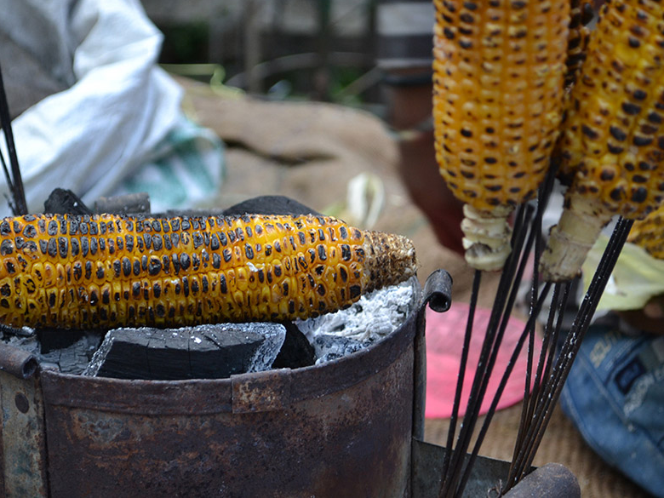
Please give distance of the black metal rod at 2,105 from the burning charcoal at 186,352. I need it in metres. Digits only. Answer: 0.182
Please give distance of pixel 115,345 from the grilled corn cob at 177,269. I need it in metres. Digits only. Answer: 0.042
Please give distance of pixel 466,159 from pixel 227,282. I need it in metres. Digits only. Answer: 0.139
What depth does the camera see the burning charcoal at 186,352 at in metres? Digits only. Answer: 0.497
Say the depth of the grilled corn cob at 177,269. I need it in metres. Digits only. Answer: 0.511
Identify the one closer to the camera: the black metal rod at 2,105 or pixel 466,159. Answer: pixel 466,159
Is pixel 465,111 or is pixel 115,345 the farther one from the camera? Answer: pixel 115,345
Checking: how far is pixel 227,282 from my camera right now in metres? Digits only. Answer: 0.514
